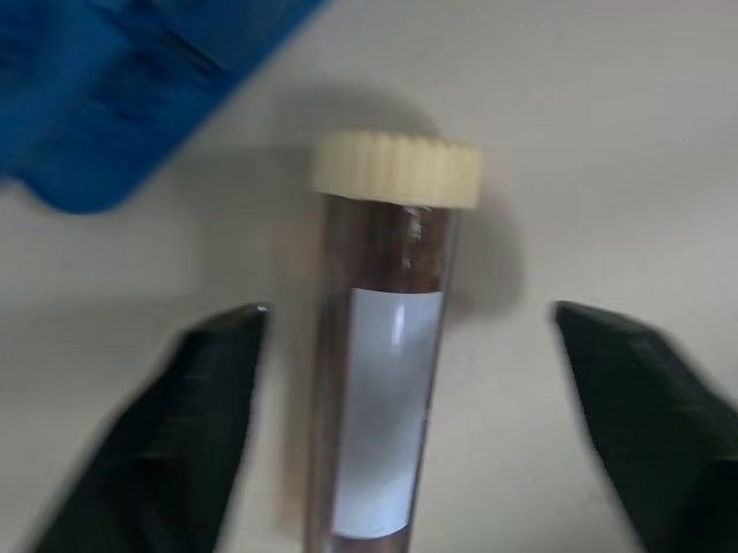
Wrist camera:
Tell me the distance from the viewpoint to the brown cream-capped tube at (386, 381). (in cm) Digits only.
9.5
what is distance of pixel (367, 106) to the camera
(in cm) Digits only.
10.9
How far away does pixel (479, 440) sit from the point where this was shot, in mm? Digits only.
119
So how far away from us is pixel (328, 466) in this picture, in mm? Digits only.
104
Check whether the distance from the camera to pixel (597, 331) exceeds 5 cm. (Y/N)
Y
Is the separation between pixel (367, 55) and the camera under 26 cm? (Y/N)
Y
